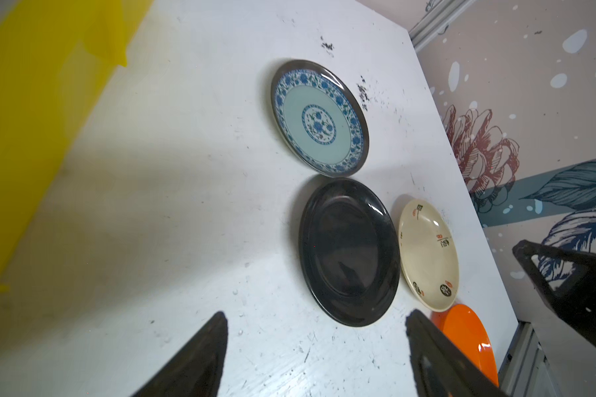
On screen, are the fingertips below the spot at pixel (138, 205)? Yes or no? Yes.
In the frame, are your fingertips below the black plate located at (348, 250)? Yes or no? Yes.
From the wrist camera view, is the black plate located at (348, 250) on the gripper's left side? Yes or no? No
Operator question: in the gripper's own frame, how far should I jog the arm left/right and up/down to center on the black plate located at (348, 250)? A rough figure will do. Shift 4 centimeters to the right and 8 centimeters down.
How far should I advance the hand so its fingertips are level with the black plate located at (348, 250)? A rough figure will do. That'd be 14 centimeters.
